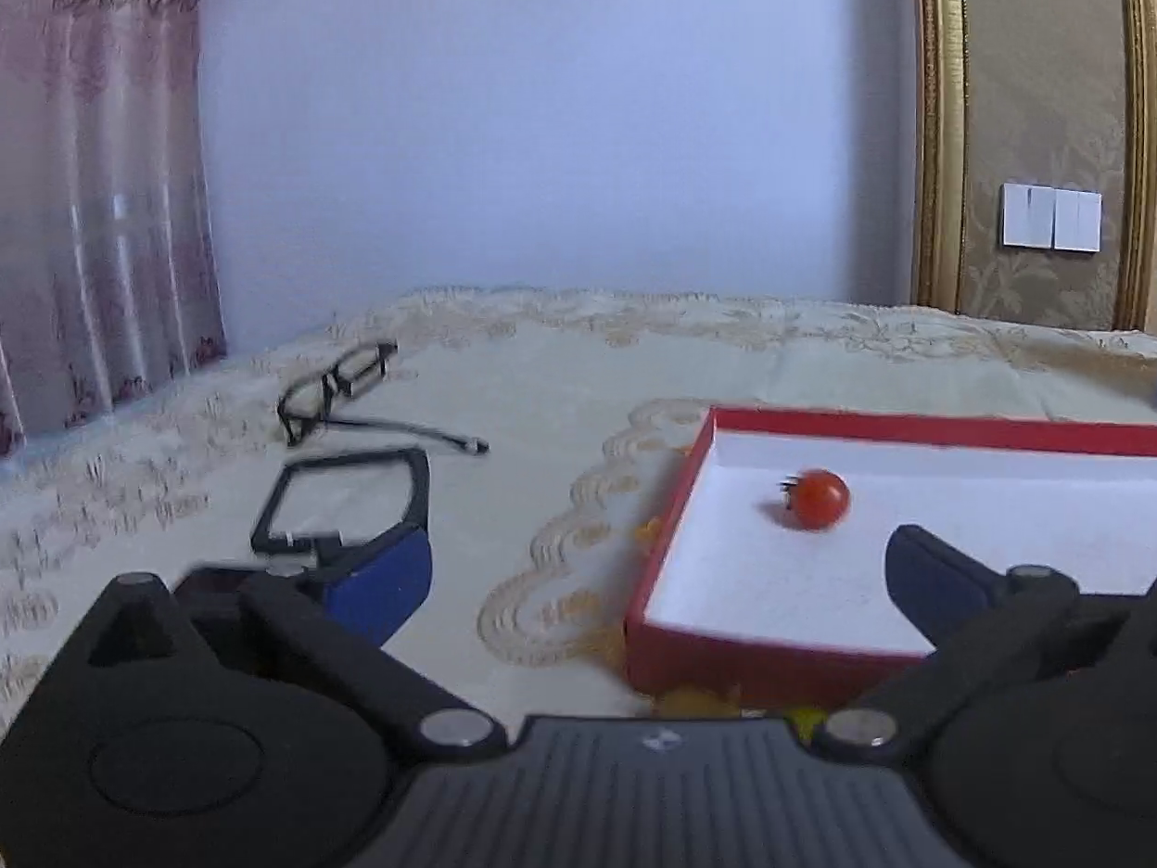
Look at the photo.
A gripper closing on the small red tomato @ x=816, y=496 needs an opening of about 28 mm.
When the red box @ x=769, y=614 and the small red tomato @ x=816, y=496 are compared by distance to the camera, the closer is the red box.
